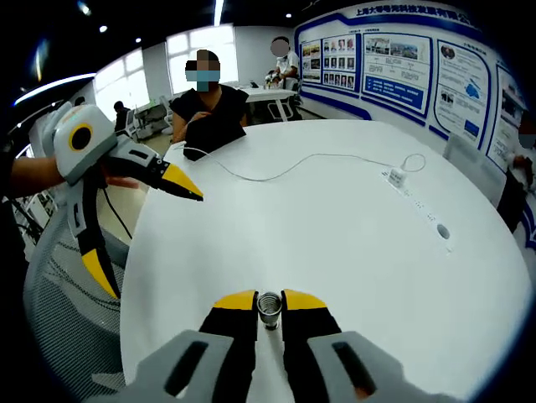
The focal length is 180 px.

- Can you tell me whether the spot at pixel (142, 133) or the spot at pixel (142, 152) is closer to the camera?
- the spot at pixel (142, 152)
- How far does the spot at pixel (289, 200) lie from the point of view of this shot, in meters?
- 0.320 m
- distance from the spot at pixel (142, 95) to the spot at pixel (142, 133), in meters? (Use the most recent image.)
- 1.049 m
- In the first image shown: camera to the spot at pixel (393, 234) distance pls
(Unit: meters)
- 0.247 m
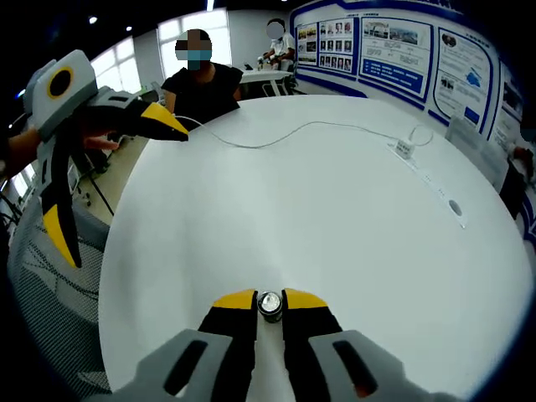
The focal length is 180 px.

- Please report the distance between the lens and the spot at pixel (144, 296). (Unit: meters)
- 0.137 m
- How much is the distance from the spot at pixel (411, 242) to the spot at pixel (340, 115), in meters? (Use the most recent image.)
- 0.439 m
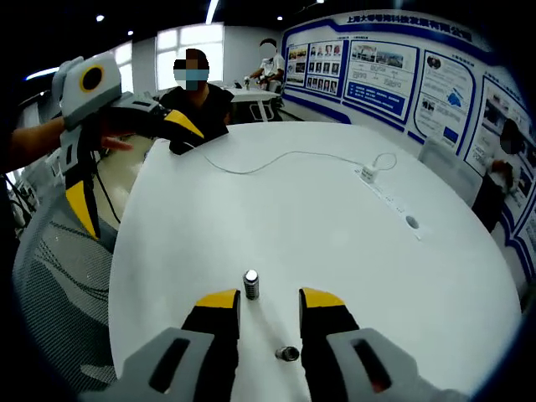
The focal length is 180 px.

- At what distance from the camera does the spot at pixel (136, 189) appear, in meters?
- 0.340 m
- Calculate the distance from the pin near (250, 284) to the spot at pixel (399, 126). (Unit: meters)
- 2.354 m
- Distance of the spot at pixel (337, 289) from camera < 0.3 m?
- yes
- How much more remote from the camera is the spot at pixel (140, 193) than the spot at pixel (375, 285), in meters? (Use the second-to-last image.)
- 0.108 m
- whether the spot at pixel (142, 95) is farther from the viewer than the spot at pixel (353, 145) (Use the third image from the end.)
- yes
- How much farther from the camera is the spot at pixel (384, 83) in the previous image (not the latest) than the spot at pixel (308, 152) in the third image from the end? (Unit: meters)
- 1.053 m
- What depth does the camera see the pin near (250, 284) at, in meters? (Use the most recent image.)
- 0.161 m
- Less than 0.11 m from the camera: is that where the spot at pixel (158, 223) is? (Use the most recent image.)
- no
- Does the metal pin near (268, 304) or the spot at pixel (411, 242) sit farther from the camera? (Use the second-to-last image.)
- the spot at pixel (411, 242)
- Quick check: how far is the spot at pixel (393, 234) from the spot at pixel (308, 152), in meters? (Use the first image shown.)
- 0.310 m
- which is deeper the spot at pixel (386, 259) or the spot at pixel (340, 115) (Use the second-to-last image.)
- the spot at pixel (340, 115)
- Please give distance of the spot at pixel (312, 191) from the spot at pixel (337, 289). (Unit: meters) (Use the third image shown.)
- 0.214 m
